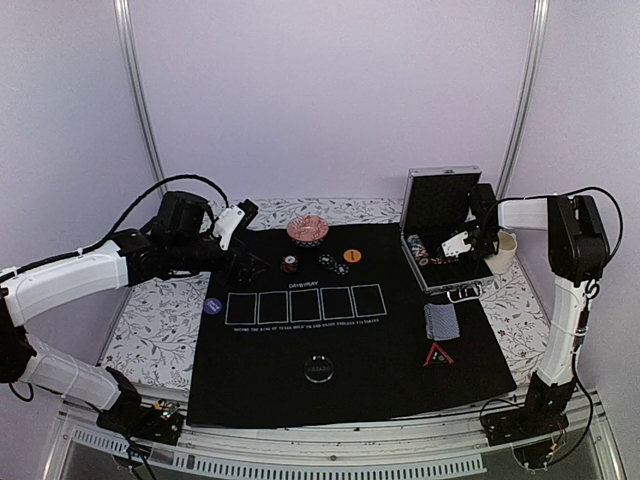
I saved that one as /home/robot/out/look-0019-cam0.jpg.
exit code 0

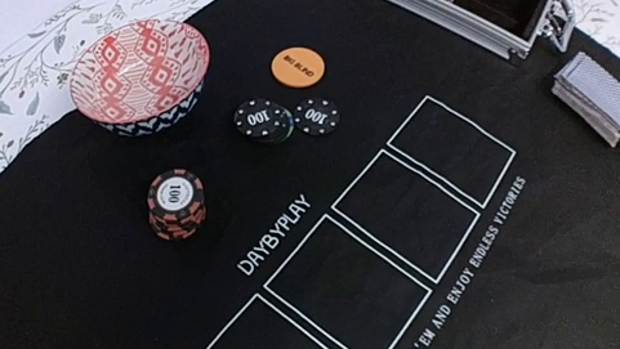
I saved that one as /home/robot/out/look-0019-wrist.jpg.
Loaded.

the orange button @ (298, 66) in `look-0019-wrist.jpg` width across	5 cm
